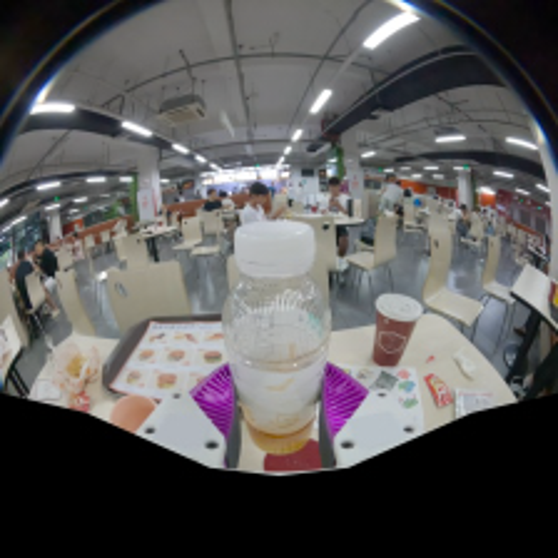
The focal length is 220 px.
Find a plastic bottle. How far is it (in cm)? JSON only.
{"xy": [275, 320], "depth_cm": 8.6}
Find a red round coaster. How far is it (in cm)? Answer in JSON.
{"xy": [310, 457], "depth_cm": 21.7}
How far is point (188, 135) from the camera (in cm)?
533.6
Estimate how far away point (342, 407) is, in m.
0.087
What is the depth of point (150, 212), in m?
6.389
